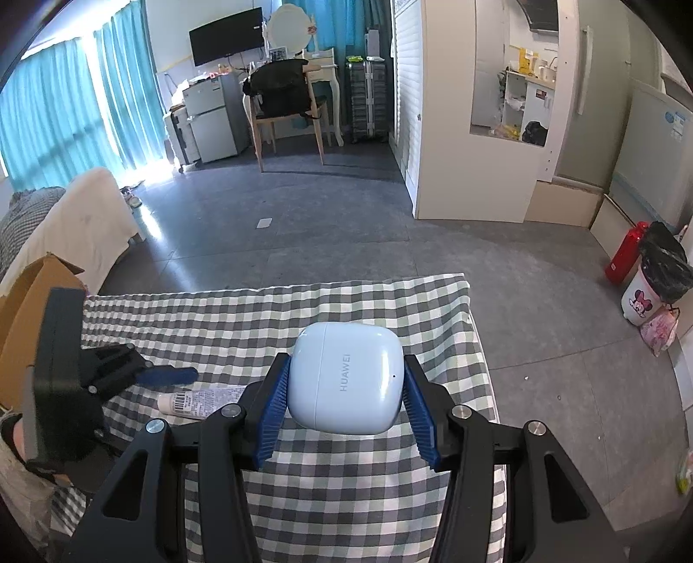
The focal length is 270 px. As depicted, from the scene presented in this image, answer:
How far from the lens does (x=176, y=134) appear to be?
1793 millimetres

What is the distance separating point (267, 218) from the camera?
1295 mm

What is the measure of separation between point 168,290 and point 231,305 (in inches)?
40.76

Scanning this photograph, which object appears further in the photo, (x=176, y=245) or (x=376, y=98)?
(x=376, y=98)

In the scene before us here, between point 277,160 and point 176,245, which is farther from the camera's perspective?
point 277,160

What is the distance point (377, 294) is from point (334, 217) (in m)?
1.068

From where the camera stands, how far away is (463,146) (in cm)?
89.4

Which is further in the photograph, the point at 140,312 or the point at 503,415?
the point at 503,415

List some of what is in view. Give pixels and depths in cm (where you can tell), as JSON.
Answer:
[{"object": "white cabinet", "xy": [471, 129], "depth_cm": 83.8}, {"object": "red bottle", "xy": [624, 251]}, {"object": "tube", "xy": [203, 400], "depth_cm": 18.6}, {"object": "brown cardboard box", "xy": [30, 298]}, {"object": "black bag", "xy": [653, 282]}, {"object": "pale blue Huawei earbud case", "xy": [346, 376], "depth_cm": 9.9}]

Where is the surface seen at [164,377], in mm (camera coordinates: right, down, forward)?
(-156, 75, 183)

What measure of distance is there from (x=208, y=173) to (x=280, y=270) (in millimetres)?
1566

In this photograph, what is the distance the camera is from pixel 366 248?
42.72 inches

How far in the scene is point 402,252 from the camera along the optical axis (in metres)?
1.056

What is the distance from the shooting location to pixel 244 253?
3.715 feet

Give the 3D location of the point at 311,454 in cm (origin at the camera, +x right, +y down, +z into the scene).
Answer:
(-2.5, 11.9, 16.7)

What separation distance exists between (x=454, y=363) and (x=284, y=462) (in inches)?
5.78

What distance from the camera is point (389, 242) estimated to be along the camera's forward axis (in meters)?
1.102

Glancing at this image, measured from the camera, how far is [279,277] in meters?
1.014
